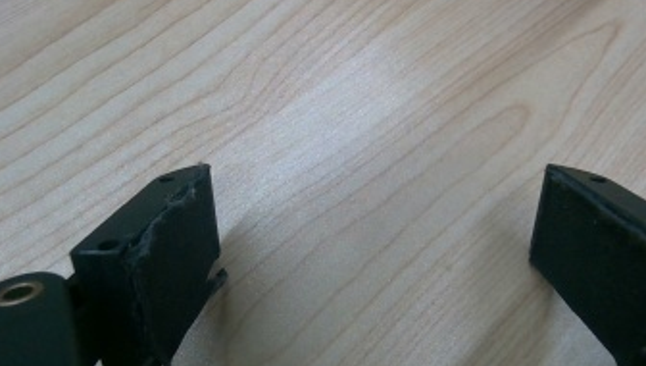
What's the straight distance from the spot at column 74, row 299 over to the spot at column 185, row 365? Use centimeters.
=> Around 3.6 cm.
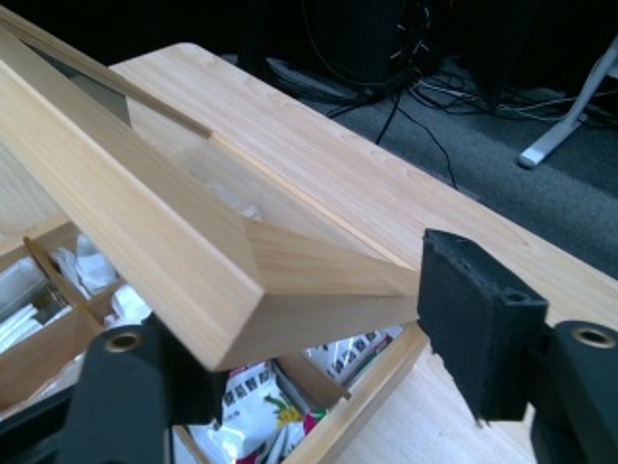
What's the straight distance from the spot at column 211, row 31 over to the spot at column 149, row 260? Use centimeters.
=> Around 156.3 cm.
